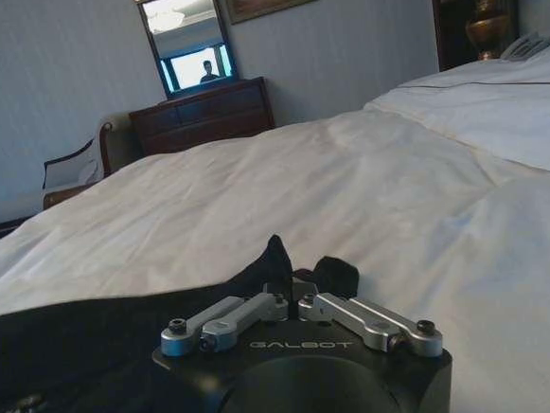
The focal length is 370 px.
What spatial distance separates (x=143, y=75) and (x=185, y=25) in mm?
596

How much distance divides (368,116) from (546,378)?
3.239 ft

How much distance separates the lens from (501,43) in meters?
2.09

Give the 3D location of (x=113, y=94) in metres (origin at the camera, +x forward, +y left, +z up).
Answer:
(3.457, 1.527, 1.060)

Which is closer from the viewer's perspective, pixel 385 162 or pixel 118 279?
pixel 118 279

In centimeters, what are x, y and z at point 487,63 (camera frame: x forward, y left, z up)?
(121.4, -69.6, 46.9)

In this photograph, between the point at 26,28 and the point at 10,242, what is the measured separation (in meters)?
3.49

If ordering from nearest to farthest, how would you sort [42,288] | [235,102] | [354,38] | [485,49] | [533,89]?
[42,288] → [533,89] → [485,49] → [235,102] → [354,38]

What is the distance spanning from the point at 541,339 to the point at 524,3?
2.51 metres

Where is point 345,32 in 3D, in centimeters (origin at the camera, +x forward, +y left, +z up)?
(328.6, -63.2, 154.9)

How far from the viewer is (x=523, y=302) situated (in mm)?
285

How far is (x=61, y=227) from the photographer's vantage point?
0.80m

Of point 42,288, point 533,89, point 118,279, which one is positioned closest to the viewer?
point 118,279

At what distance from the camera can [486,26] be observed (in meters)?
2.04

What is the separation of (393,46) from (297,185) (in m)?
3.15

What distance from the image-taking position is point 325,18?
3252mm

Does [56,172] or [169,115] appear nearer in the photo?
[169,115]

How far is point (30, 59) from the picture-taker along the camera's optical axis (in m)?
3.36

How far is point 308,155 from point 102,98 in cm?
321.0

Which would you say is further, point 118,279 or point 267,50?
point 267,50

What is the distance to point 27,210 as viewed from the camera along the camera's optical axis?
303.4cm

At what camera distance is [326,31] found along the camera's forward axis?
328.5cm

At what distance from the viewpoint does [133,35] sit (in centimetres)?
329.3
